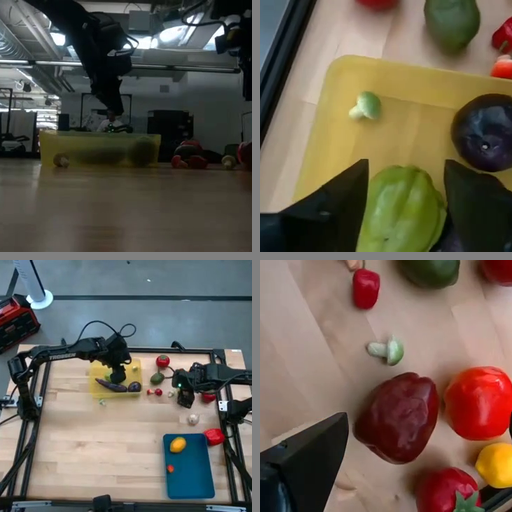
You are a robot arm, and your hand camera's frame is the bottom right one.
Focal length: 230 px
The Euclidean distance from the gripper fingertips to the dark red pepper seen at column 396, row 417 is 8 cm.
